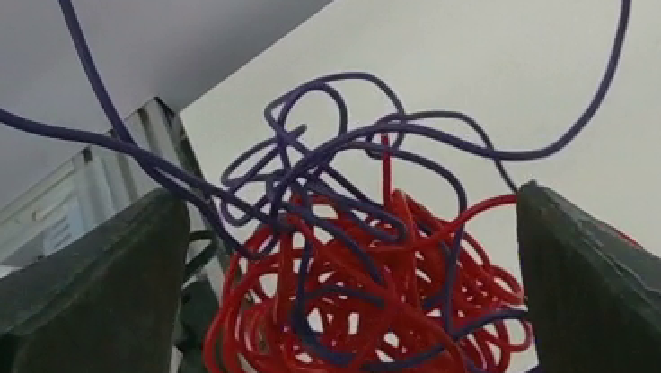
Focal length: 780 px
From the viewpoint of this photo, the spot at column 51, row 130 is 647 mm away.
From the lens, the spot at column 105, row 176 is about 637 mm away.
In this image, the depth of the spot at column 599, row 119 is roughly 443 mm.
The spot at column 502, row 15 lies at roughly 525 mm from the camera.
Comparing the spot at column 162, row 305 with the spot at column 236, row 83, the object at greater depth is the spot at column 236, row 83.
